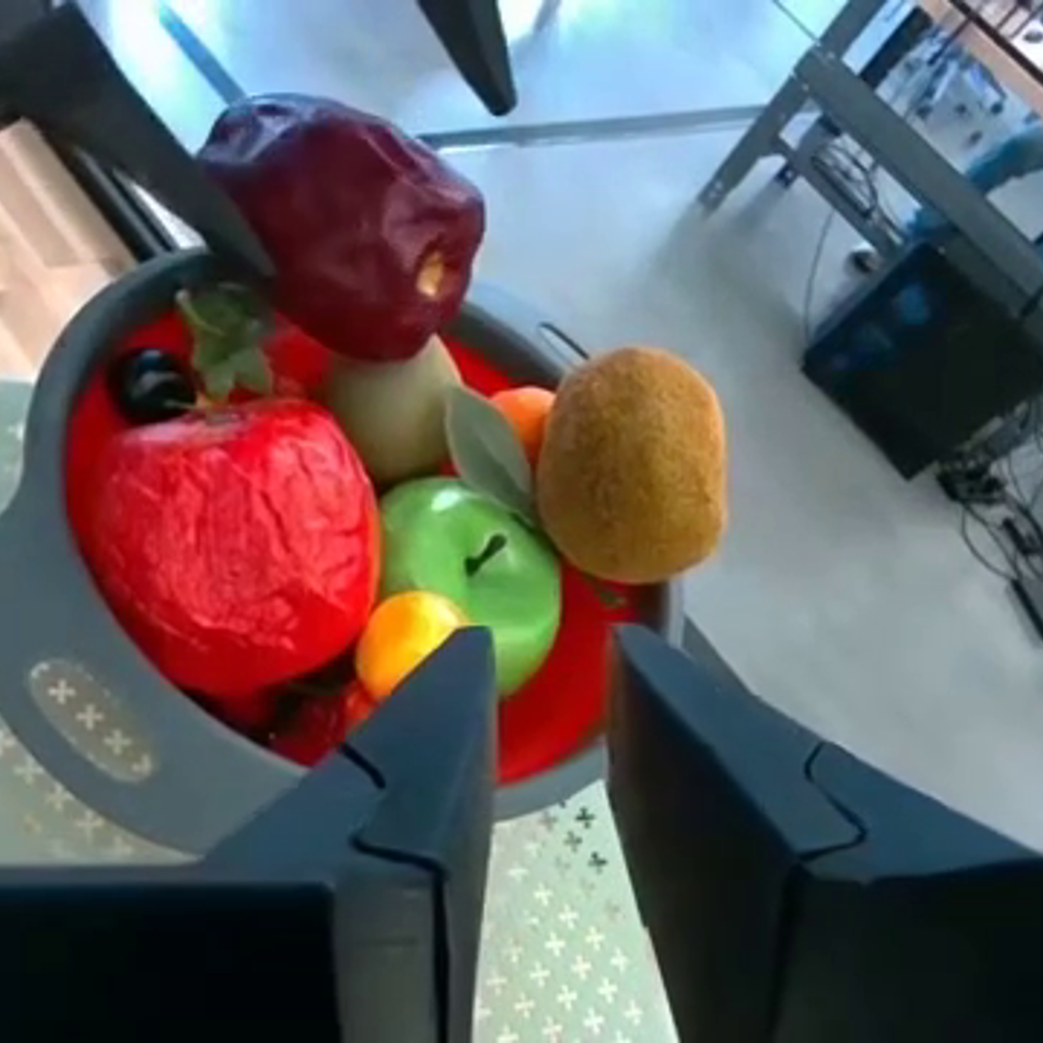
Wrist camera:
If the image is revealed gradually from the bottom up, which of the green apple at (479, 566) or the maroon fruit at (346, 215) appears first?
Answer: The green apple
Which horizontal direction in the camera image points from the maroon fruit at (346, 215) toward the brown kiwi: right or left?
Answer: Right
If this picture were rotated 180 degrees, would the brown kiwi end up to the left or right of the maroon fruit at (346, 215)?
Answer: Left
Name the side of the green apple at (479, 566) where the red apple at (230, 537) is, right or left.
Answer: Left
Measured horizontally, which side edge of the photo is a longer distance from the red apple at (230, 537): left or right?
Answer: Right
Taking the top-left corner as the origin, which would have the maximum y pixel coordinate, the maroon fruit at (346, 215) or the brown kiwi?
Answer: The brown kiwi
